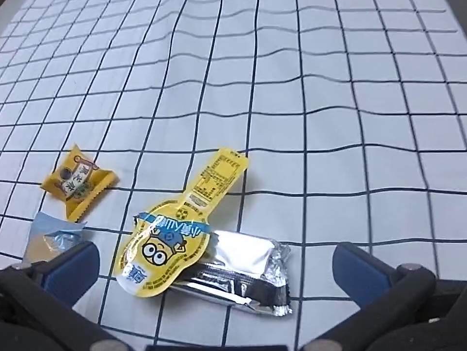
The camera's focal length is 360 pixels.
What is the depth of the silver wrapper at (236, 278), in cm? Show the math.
Physical size ≈ 4.6 cm
Edge pixels: (230, 305), (248, 235)
Size in pixels = sqrt((248 - 230)^2 + (305 - 235)^2) = 72 px
Distance = focal length * physical size / size in pixels = 360 * 4.6 / 72 = 23.0 cm
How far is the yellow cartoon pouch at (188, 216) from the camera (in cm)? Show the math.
Physical size ≈ 11.8 cm
Edge pixels: (119, 282), (247, 161)
Size in pixels = sqrt((247 - 119)^2 + (282 - 161)^2) = 176 px
Distance = focal length * physical size / size in pixels = 360 * 11.8 / 176 = 24.1 cm
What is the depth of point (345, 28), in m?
0.345
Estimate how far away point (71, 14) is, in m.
0.499
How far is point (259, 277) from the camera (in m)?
0.216
